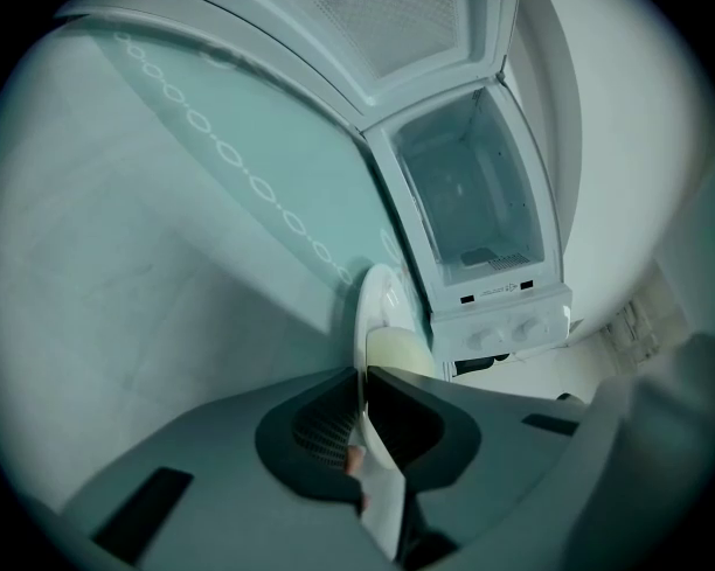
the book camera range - Can't see any book.
